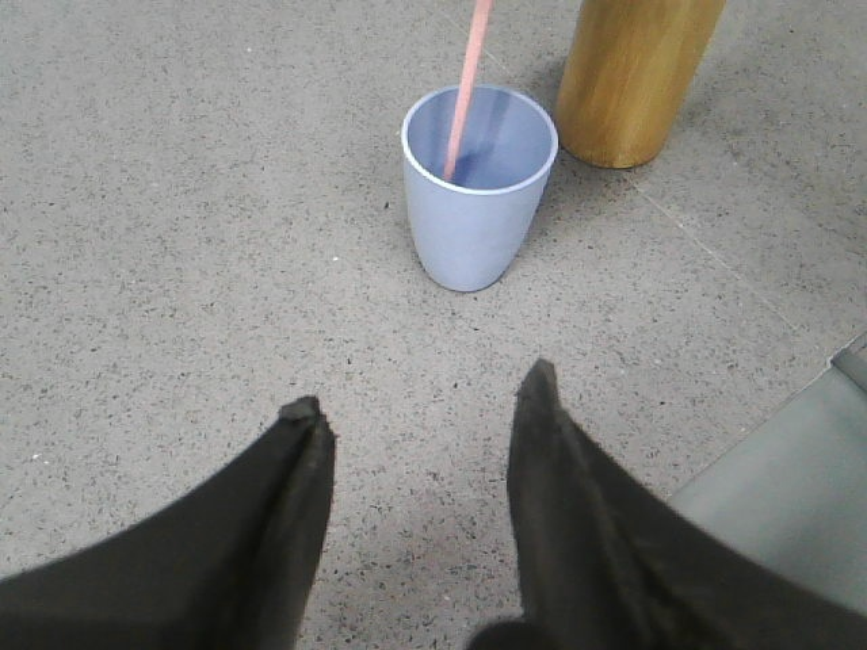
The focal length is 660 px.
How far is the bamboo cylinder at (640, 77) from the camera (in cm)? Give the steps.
Real size ≈ 7.7 cm
Edges: (567, 58), (685, 89)
Apparent size = √((685 − 567)² + (89 − 58)²) = 122 px
Depth = focal length × real size / apparent size = 660 × 7.7 / 122 = 41.7 cm
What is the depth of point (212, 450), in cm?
34.9
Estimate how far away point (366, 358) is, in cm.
38.2
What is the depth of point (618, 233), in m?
0.439
